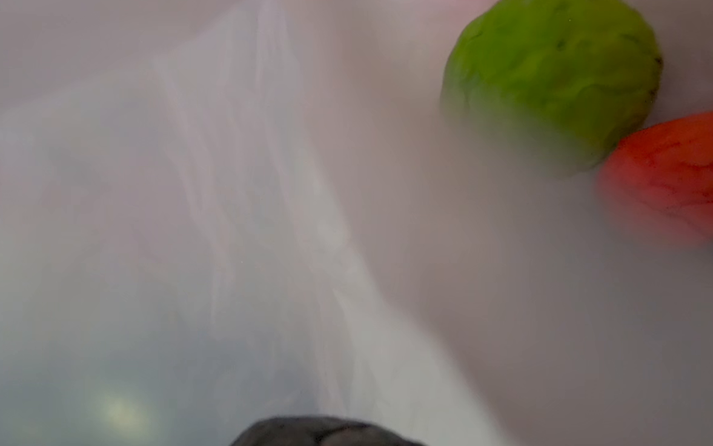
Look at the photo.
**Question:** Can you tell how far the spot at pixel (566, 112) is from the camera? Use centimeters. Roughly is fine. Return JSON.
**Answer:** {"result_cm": 14}

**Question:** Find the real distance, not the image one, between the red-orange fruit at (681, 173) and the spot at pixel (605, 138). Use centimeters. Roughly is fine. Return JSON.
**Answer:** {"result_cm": 2}

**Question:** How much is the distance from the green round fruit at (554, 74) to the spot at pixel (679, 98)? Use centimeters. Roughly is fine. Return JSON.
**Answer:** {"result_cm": 6}

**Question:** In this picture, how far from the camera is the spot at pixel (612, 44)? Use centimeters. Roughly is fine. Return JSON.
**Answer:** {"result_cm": 14}

